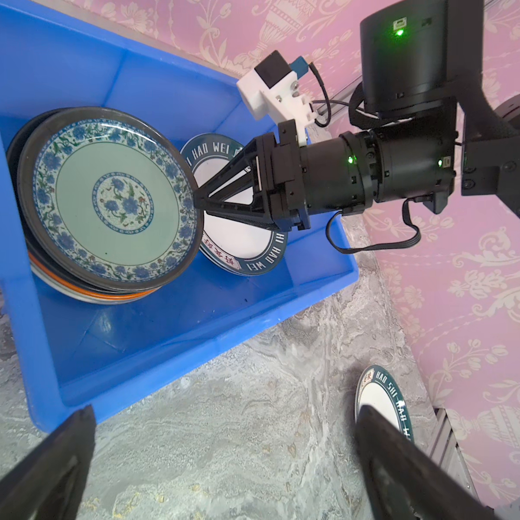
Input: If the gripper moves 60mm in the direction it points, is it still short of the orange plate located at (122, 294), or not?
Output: yes
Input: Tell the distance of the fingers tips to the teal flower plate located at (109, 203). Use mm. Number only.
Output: 204
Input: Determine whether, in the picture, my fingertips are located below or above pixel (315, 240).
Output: below
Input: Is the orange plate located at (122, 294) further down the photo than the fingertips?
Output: no
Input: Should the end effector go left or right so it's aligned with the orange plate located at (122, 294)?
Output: left
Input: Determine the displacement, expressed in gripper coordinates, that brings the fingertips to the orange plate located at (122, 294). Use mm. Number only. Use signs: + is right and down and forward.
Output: [-78, 40, 131]
